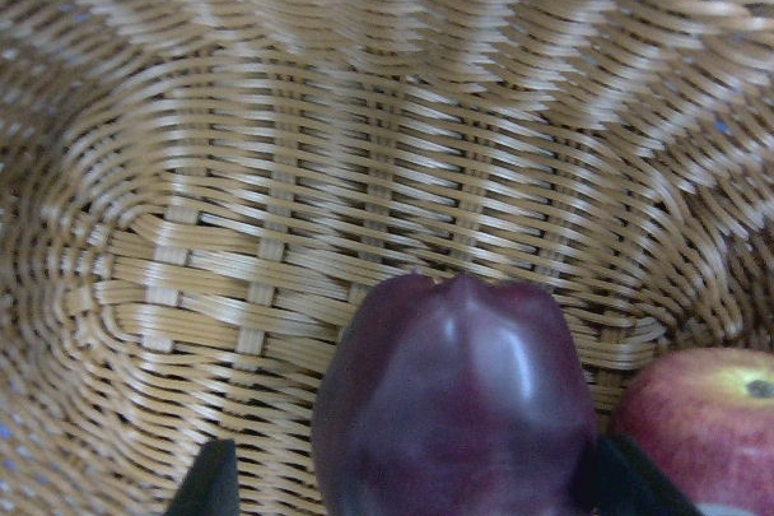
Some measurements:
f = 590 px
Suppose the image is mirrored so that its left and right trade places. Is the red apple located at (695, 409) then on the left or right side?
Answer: Left
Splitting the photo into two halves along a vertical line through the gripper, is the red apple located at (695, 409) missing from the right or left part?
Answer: Left
